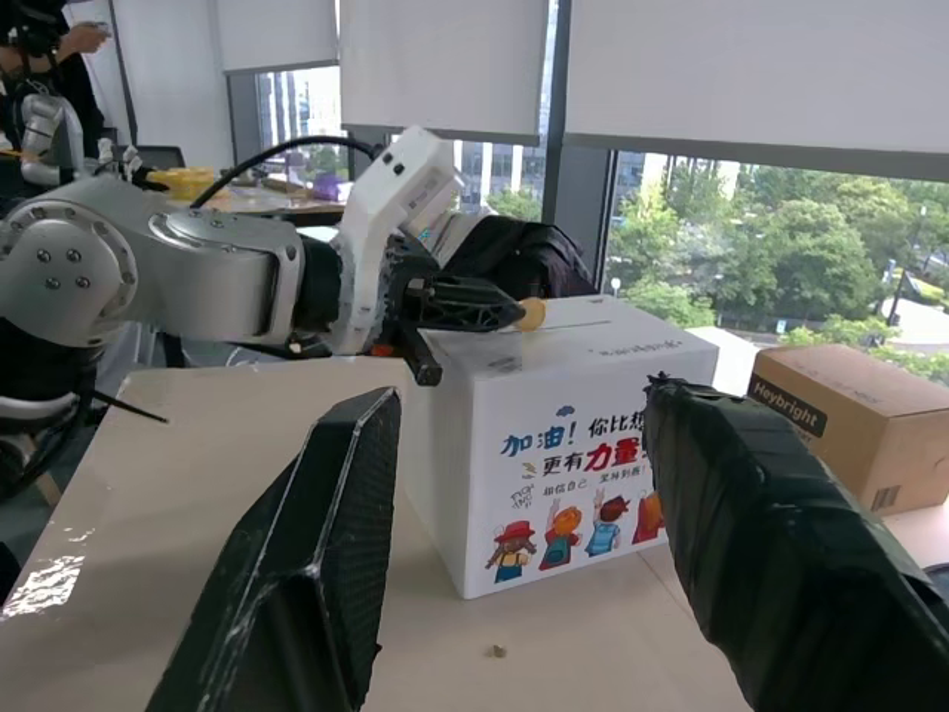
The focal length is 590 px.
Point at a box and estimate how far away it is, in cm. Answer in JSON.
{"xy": [528, 478], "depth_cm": 31.5}
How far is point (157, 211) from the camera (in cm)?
24.9
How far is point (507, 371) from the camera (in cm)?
28.9
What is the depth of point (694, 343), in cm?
34.1
